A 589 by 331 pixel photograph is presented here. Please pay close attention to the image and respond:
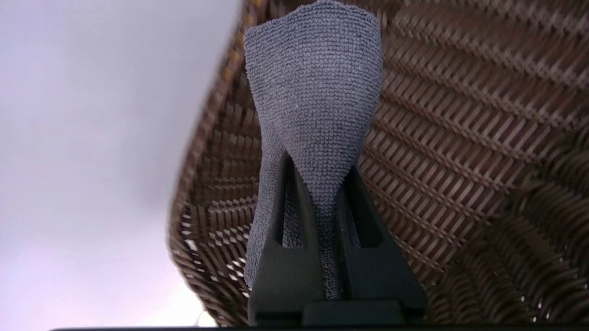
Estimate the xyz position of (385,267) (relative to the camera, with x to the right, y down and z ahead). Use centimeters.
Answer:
(2.4, 2.6, 7.7)

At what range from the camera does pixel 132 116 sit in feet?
0.92

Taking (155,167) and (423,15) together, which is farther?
(155,167)

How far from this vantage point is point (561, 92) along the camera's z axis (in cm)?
15.4

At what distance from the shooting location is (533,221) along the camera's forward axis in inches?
5.92

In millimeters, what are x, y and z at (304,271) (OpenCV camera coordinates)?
(3, 27, 76)

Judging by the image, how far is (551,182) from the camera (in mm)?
152

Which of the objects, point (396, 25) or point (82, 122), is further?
point (82, 122)

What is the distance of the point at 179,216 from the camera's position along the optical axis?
20.4 cm

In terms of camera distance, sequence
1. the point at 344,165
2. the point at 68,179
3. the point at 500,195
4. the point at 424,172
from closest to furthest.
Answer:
the point at 344,165 < the point at 500,195 < the point at 424,172 < the point at 68,179

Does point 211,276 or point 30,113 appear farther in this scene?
point 30,113

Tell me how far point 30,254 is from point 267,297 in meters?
0.33

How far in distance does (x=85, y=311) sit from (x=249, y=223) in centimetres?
22.7

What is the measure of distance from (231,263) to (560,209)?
0.19 metres

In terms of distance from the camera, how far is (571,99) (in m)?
0.15

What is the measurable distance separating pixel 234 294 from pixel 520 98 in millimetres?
208

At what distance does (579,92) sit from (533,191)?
0.177ft

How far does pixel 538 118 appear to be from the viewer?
0.523 feet

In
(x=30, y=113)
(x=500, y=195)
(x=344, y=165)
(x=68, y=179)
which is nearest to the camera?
(x=344, y=165)

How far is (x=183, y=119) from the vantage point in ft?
0.98

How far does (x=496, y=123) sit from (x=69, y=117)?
336 mm

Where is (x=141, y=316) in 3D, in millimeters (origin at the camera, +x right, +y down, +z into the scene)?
(-171, 166, 328)

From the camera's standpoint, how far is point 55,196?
0.28 metres
